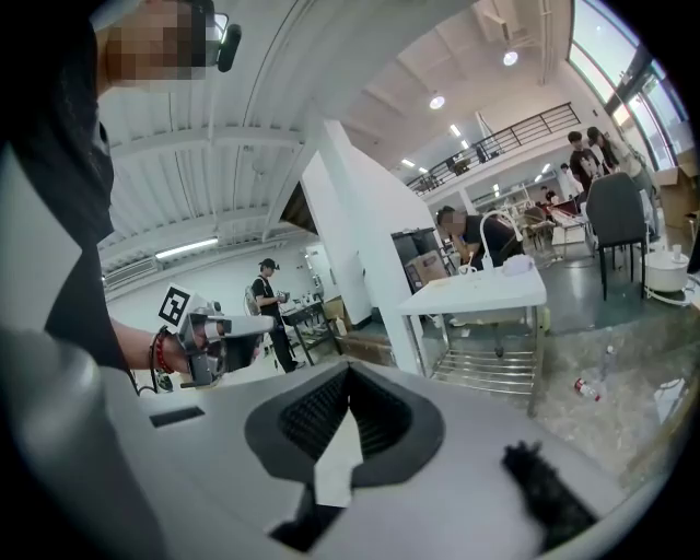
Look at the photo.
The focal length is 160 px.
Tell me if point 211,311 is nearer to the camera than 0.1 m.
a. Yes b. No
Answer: b.
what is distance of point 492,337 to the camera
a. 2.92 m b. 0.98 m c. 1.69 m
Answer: b.
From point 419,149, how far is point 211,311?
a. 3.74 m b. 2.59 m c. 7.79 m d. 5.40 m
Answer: c.
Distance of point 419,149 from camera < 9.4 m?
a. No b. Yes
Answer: b.
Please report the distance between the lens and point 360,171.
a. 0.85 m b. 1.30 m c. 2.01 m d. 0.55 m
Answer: b.
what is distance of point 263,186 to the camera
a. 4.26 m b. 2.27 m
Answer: b.
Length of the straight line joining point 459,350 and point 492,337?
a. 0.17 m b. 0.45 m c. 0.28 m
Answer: c.
